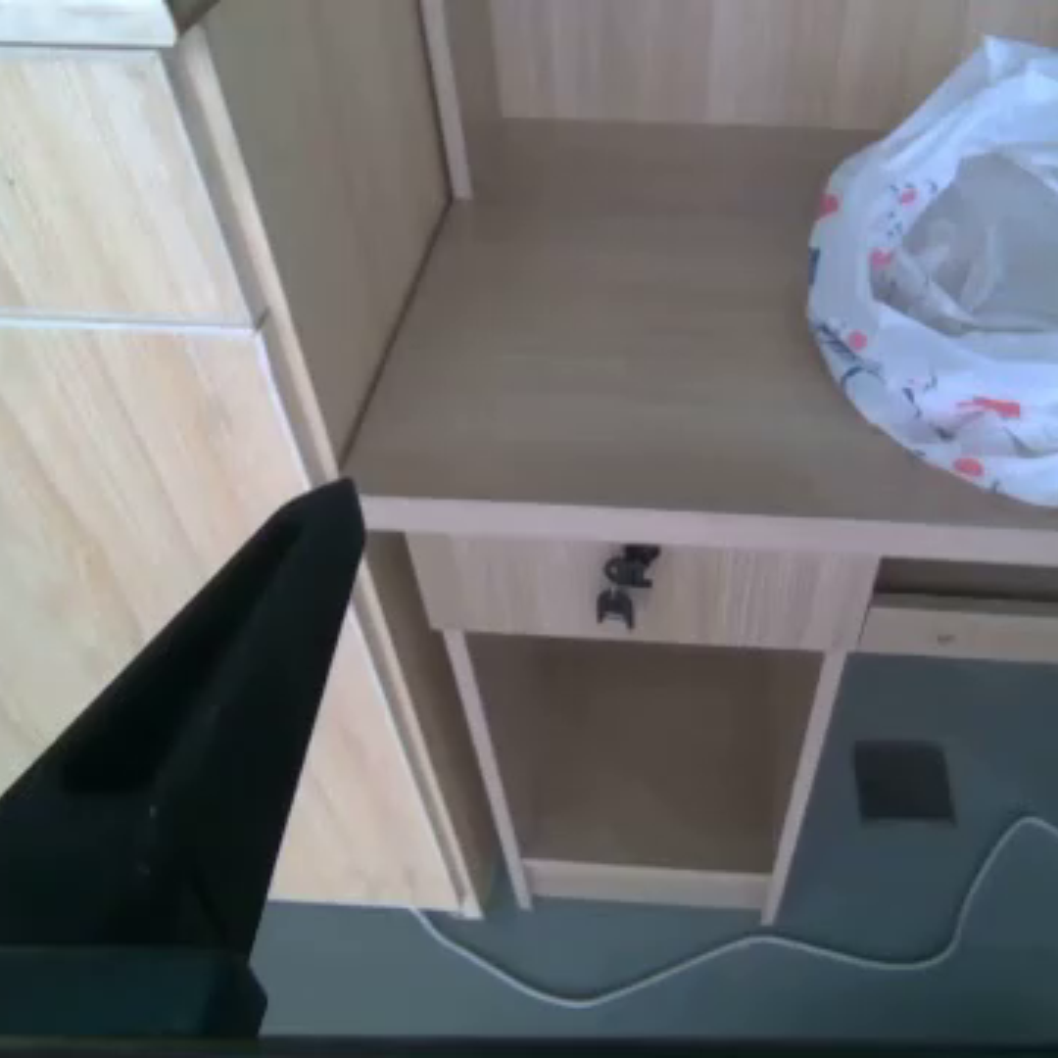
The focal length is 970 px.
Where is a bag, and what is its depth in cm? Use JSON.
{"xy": [1044, 298], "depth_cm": 66.4}
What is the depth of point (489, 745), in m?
0.801
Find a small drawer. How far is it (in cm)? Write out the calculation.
Position in the image: (777, 601)
Endpoints: (419, 581), (865, 604)
Span in pixels = √((865 − 419)² + (604 − 581)²) = 447 px
Real span ≈ 28.6 cm
Depth = focal length × real span ÷ span in pixels = 970 × 28.6 ÷ 447 = 62.1 cm
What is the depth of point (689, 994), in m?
1.020
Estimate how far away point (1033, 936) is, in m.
1.051
